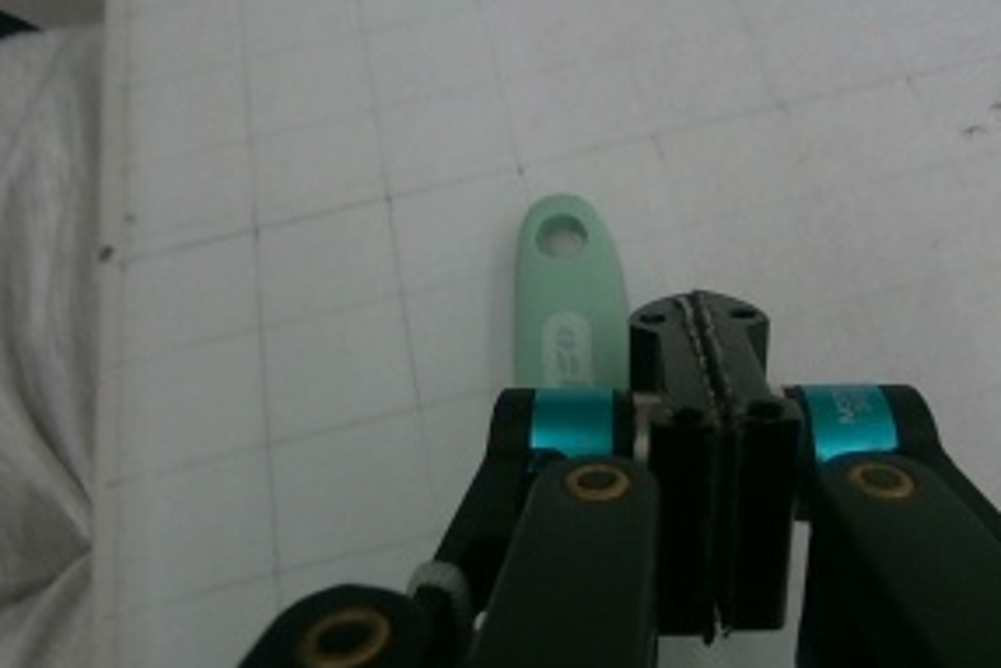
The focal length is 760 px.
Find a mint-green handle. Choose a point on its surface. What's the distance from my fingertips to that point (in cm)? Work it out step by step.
Where the fingertips would meet: at (671, 375), depth ≈ 11.2 cm
Mint-green handle: at (568, 285), depth ≈ 12.4 cm
Ahead = object depth − fingertip depth = 12.4 − 11.2 = 1.2 cm
Right of the fingertips ≈ -1.6 cm
Down from the fingertips ≈ -1.4 cm
Total distance = √(ahead² + right² + down²) = √(1.2² + (-1.6)² + (-1.4)²) = 2.4 cm
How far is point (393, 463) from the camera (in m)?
0.115
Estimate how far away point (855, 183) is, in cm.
13.0
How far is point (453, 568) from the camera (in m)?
0.068
